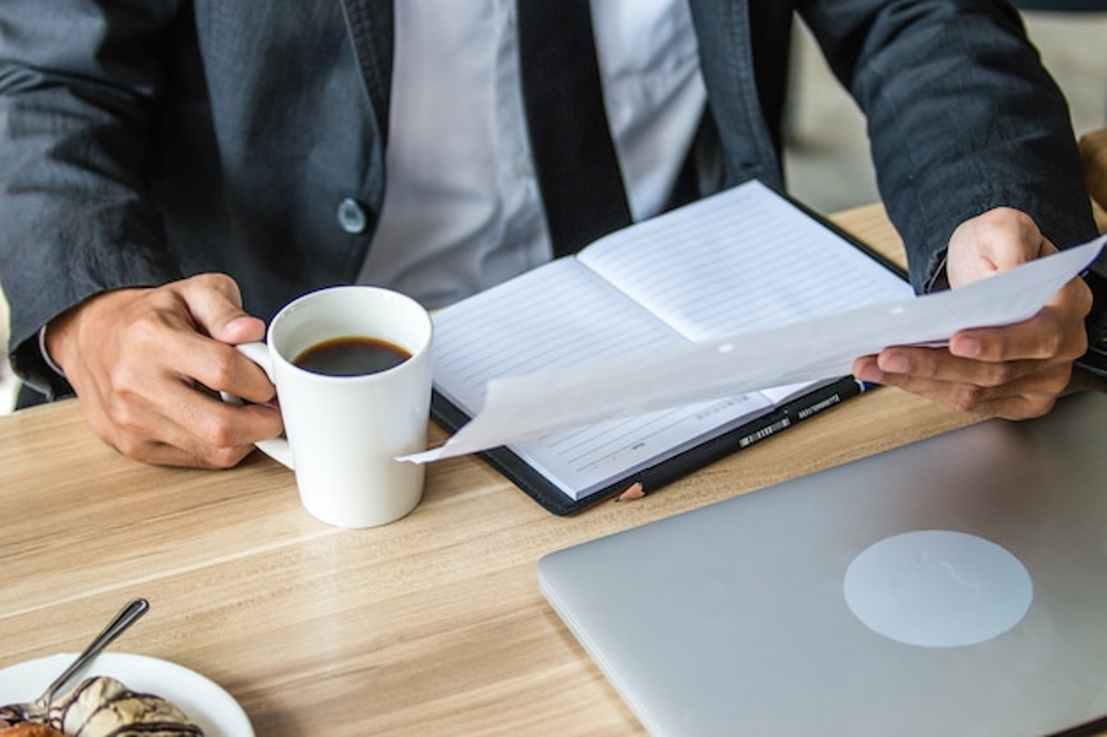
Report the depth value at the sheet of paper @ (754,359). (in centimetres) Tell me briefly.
83.7 cm, roughly.
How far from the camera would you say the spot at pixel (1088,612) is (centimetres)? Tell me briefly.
That's 88.9 cm.
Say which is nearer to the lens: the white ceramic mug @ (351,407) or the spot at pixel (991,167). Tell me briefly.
The white ceramic mug @ (351,407), it seems.
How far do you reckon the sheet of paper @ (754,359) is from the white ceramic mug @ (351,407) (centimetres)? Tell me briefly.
The distance is about 18.4 cm.
